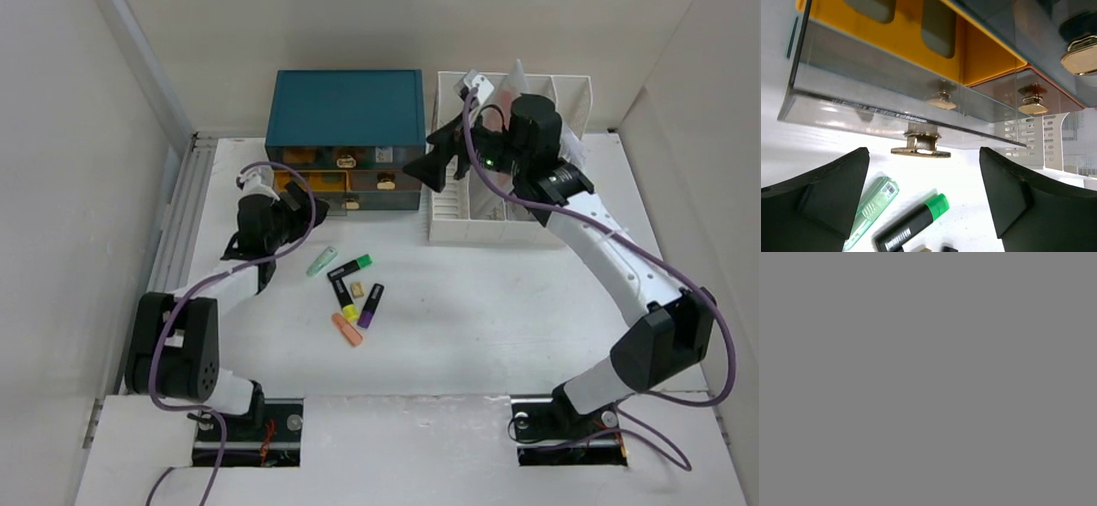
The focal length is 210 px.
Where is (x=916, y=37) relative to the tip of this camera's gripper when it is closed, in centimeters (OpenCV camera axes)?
(-0.7, -10.0, 3.8)

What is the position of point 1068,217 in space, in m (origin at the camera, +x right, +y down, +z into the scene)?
(0.036, 0.023, 0.053)

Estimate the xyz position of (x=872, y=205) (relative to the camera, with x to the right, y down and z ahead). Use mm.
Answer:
(-62, 82, 219)

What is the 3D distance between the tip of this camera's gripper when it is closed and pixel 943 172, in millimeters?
164

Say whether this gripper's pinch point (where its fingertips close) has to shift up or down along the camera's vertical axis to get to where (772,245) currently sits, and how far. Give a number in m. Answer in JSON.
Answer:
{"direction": "down", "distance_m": 0.020}

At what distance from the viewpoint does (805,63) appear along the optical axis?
199mm

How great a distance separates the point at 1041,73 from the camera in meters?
0.189

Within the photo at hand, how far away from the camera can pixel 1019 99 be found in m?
0.250

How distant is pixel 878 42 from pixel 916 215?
0.198 m

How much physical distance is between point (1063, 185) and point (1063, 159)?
1.278ft

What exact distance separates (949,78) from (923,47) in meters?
0.040

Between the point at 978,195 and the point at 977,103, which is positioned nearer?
the point at 977,103

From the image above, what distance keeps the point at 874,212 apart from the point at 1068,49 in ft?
0.749

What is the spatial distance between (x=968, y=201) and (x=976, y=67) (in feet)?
0.710

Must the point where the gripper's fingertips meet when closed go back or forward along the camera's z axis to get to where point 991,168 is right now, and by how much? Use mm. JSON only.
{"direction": "back", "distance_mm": 32}

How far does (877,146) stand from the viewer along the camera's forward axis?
243 millimetres

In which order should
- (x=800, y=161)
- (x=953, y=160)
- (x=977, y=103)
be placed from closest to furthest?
(x=800, y=161) → (x=977, y=103) → (x=953, y=160)

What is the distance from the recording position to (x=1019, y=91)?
0.234 meters

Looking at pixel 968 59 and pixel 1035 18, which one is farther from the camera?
pixel 968 59

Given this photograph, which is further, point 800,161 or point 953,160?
point 953,160

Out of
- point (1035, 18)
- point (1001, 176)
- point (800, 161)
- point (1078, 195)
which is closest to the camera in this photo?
point (1078, 195)

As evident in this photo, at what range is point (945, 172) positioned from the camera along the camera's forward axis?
30.7cm

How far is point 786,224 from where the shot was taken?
2.60 inches

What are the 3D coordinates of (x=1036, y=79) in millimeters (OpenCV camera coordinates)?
(104, -49, 201)

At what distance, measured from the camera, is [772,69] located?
18.7 cm

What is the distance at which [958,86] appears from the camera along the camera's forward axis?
9.04 inches

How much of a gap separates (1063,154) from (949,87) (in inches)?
12.10
